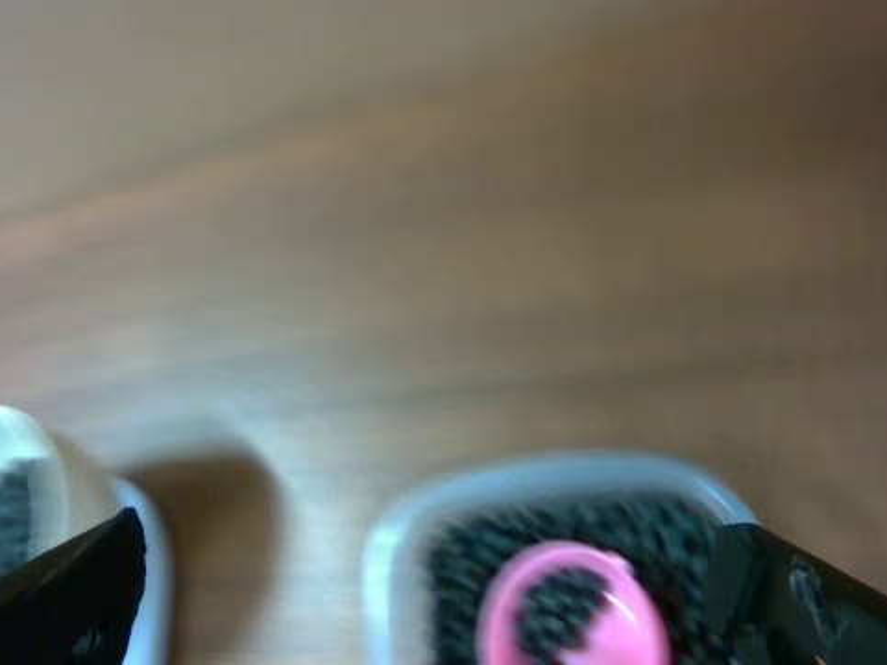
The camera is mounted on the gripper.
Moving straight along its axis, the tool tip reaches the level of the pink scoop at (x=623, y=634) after 0.10 m.
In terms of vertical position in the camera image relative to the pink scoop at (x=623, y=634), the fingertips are further up.
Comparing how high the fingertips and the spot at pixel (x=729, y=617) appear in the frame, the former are higher.
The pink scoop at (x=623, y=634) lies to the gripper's right.
